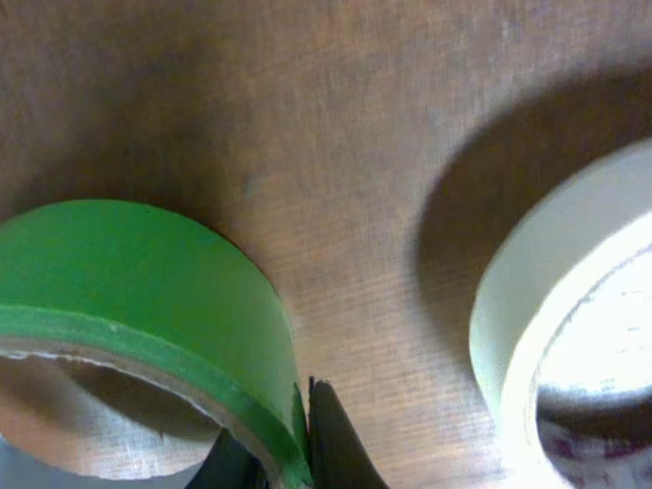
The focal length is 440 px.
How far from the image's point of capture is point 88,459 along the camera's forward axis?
0.134 m

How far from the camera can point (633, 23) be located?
8.7cm

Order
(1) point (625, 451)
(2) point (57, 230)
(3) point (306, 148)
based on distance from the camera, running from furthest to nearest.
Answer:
(1) point (625, 451) → (3) point (306, 148) → (2) point (57, 230)

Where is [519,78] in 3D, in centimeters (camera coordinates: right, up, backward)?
(3.8, 3.3, -9.1)

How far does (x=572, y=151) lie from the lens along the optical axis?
9.6cm

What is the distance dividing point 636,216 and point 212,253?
0.076 meters

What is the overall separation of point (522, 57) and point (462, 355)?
7.1cm

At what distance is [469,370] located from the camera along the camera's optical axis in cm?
11.8

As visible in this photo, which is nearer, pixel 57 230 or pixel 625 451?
pixel 57 230

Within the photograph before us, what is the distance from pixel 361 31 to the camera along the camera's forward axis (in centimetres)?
8.8

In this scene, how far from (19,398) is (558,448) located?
5.98 inches

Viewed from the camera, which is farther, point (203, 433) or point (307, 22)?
point (203, 433)

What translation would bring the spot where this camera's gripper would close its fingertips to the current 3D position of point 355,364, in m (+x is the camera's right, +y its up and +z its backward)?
(0.015, 0.002, -0.024)

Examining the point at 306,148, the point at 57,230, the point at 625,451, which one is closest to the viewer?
the point at 57,230

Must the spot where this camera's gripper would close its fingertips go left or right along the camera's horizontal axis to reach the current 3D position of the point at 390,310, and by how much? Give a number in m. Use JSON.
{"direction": "right", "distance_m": 0.024}

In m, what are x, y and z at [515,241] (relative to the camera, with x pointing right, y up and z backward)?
(0.041, 0.001, -0.100)

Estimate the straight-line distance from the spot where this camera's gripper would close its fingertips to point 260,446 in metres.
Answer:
0.028

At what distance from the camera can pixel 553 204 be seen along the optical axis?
0.096 metres

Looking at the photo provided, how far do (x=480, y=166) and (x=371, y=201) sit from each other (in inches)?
0.95

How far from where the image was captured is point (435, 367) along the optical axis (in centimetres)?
11.8

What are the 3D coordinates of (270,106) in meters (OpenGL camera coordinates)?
(-0.012, 0.029, -0.093)

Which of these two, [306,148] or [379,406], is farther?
[379,406]

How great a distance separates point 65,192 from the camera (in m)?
0.101

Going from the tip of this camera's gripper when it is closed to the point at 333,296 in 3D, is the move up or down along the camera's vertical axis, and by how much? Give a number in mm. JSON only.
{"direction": "up", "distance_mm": 21}

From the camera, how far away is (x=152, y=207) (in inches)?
3.81
